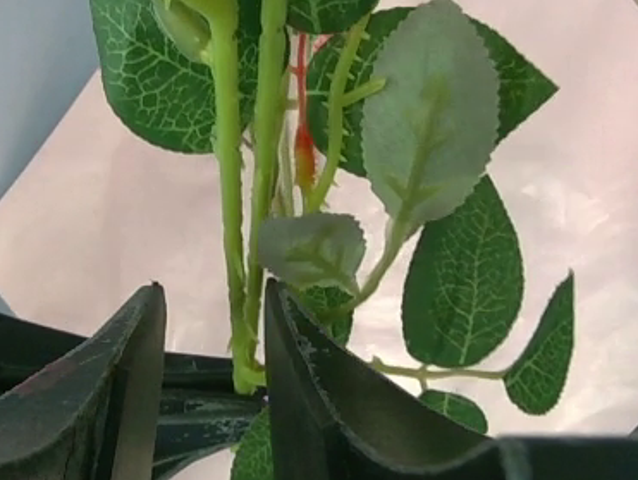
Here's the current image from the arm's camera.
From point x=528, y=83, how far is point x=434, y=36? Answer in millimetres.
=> 17 millimetres
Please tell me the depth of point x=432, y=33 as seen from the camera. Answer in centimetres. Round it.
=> 11 centimetres
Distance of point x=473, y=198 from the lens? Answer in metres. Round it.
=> 0.15 metres
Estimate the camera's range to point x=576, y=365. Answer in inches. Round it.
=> 16 inches
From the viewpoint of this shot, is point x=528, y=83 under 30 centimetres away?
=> yep
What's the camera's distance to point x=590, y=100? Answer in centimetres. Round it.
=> 41 centimetres
